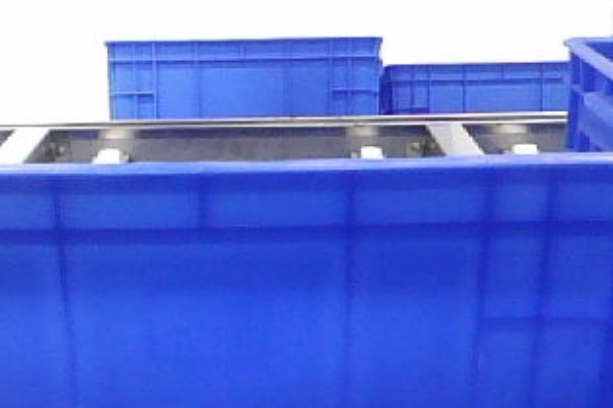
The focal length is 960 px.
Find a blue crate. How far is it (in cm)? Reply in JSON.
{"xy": [184, 77], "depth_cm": 152.1}
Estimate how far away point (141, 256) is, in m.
0.47
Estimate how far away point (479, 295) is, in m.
0.47
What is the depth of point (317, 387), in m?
0.49
